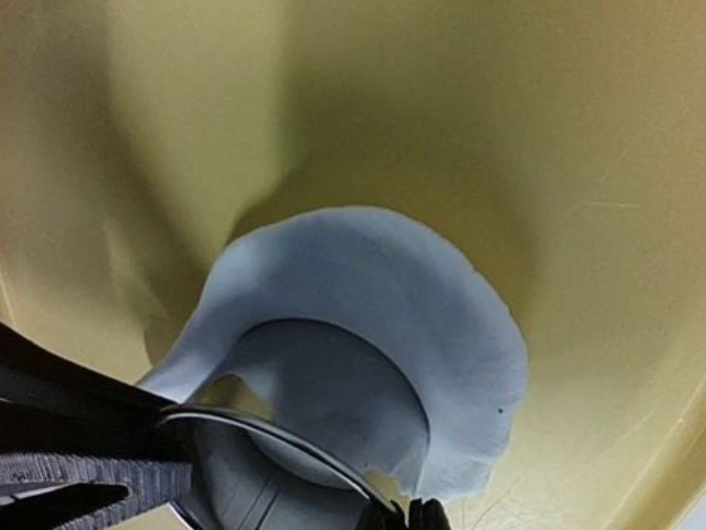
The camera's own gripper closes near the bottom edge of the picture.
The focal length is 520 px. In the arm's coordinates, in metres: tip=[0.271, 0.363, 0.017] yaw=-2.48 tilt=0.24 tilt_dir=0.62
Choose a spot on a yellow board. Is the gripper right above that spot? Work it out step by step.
Yellow board: pixel (629, 97)
Where the gripper would land: (437, 465)
Gap right in the image ≈ 0.028 m
Gap up in the image ≈ 0.078 m
Image right, in the arm's axes = (cos(yaw), sin(yaw)) = (cos(-2.48), sin(-2.48)) = (-0.789, -0.614)
Image up, in the arm's axes = (-sin(yaw), cos(yaw)) = (0.614, -0.789)
Move = gap right · image right + gap up · image up = 0.028 · (-0.789, -0.614) + 0.078 · (0.614, -0.789) = (0.026, -0.079) m
Target = tip + move = (0.271, 0.363) + (0.026, -0.079) = (0.297, 0.284) m
Distance to move = √(0.026² + (-0.079)²) = 0.083 m
Lined up (within 0.02 m)? 0.083 ≥ 0.02, so no
